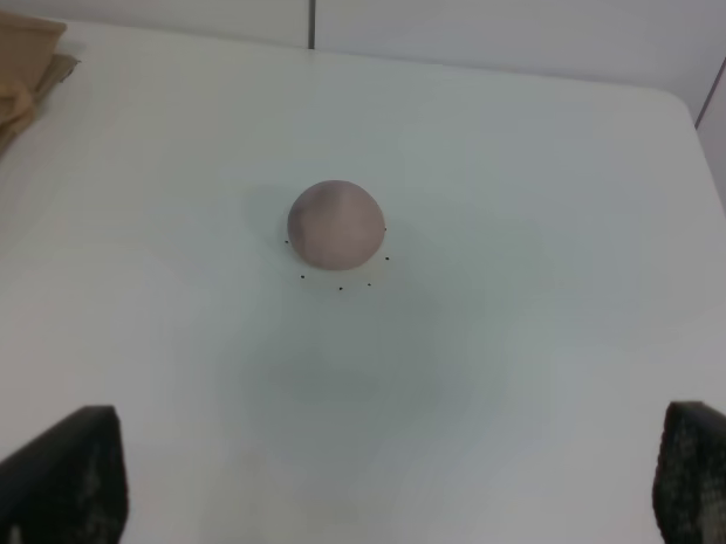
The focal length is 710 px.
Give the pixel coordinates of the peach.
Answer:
(335,226)

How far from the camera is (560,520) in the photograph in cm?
40.0

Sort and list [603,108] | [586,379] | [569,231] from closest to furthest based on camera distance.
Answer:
[586,379], [569,231], [603,108]

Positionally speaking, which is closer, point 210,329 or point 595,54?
point 210,329

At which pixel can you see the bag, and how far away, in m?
(16, 73), 0.609 m

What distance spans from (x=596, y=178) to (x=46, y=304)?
0.438m

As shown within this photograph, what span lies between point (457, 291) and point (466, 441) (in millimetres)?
119

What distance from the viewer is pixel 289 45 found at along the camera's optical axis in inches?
28.67

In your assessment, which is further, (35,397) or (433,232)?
(433,232)

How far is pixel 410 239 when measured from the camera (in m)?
0.542

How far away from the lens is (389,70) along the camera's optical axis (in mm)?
701

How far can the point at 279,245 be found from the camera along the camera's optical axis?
52.9 centimetres

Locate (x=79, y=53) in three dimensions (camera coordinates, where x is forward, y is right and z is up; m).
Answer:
(0.683, -0.268, 0.207)

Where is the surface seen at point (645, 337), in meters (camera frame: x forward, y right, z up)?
(0.491, 0.194, -0.045)

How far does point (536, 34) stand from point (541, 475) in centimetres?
45.7

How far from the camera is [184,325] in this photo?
1.560 feet

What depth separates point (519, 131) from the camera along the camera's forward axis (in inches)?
25.33

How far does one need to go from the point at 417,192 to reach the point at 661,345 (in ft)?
0.709

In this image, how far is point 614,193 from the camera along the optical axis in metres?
0.593
